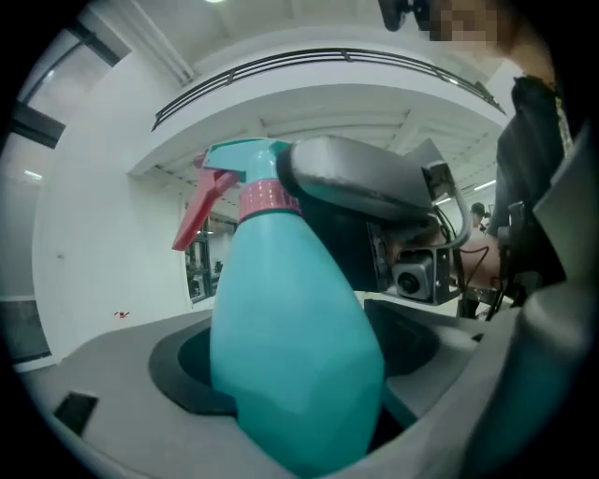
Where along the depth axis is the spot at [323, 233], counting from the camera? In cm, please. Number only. 10.4
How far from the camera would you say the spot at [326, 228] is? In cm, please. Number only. 10.4
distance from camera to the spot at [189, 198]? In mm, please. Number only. 1943
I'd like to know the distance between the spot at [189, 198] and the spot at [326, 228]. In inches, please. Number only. 106.2
